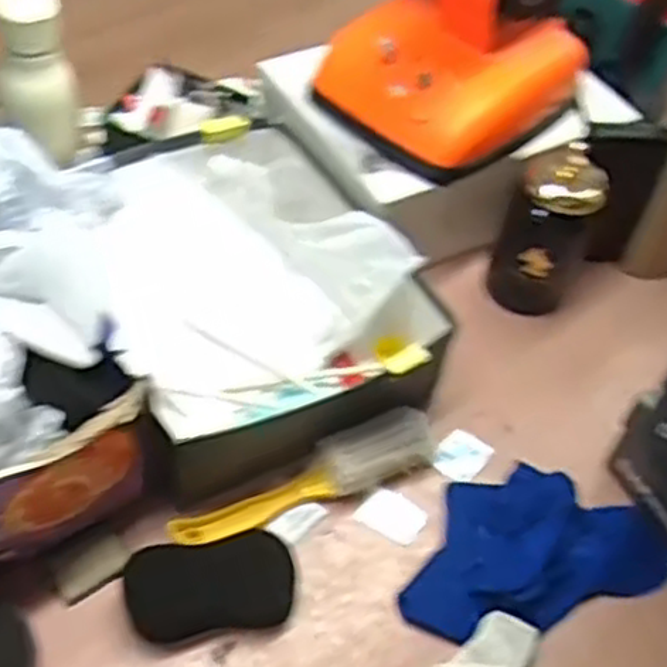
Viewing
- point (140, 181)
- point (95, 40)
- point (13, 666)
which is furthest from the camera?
point (95, 40)

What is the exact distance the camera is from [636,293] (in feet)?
3.103

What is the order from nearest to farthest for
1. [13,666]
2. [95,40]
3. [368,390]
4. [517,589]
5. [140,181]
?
1. [13,666]
2. [517,589]
3. [368,390]
4. [140,181]
5. [95,40]

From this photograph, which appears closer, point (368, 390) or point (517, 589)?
point (517, 589)

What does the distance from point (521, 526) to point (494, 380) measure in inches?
6.81

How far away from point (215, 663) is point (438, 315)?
1.084 feet

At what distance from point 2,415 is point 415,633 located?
13.31 inches

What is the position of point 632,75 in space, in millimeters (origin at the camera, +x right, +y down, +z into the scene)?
(300, -259, 1009)

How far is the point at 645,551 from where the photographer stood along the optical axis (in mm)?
755

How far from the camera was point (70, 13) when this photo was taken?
1.262m

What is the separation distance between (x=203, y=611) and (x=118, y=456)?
13.2cm

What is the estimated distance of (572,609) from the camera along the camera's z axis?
0.724 m

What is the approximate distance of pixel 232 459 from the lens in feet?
2.581

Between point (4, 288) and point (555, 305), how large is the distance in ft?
1.634

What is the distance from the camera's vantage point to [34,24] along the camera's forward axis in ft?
2.493

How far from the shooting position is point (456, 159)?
843 millimetres

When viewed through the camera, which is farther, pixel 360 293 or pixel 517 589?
pixel 360 293

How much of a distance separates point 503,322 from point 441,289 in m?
0.069

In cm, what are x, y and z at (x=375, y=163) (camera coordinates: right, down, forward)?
(3.6, -14.7, 85.0)

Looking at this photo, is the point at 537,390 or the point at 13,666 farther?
the point at 537,390

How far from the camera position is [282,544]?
0.705m

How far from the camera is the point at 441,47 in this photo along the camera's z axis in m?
0.845

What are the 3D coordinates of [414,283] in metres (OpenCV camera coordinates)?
(0.066, -0.041, 0.807)
